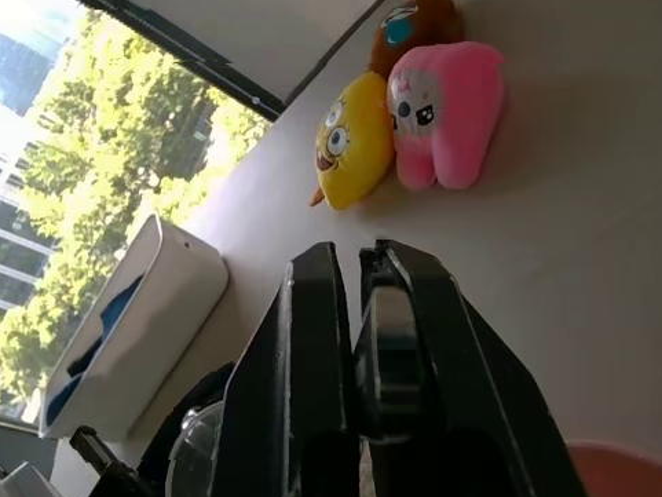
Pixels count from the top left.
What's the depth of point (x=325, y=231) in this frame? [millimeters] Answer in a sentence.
The distance from the camera to point (x=325, y=231) is 485 mm.
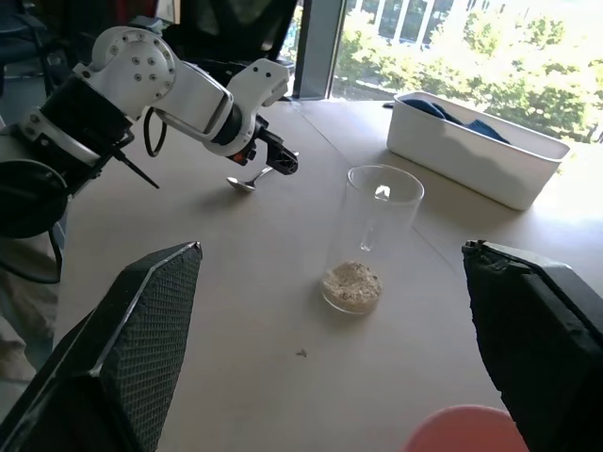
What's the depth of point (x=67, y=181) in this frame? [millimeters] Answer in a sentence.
The distance from the camera to point (x=67, y=181) is 301 mm.
